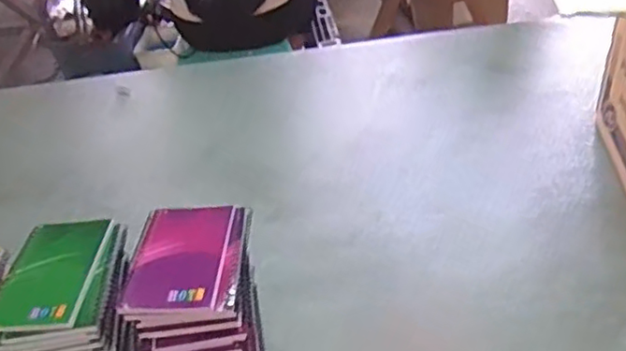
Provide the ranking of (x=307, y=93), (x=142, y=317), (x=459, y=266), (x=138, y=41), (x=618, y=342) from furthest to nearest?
(x=138, y=41) → (x=307, y=93) → (x=459, y=266) → (x=618, y=342) → (x=142, y=317)

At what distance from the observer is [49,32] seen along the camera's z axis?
240.0 cm

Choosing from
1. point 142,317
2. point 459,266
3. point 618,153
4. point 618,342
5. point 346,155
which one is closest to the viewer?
point 142,317

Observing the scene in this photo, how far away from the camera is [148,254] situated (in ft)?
1.875

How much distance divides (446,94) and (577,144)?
247mm

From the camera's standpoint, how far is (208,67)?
1.216 meters

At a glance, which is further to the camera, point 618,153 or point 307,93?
point 307,93

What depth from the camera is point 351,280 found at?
2.391 ft

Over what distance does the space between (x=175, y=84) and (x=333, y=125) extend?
1.081 ft

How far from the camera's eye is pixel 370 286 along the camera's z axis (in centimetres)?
71.7

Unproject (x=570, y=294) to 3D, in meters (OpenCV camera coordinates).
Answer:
(0.276, 0.127, 0.670)

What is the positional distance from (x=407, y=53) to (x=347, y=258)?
0.579m

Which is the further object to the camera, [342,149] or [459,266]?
[342,149]

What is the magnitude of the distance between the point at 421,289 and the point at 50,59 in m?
2.185

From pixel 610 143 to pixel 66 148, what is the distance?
853 millimetres

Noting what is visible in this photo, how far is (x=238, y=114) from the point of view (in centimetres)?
109.8

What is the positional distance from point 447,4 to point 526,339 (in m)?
2.070

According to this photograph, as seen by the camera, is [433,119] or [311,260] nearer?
[311,260]

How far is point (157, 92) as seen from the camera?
1.157 meters

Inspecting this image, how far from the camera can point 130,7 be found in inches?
97.63

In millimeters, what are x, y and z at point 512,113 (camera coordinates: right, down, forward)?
(313, -97, 982)

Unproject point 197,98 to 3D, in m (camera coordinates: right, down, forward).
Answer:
(-0.208, -0.139, 1.136)

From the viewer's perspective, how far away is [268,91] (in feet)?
3.764
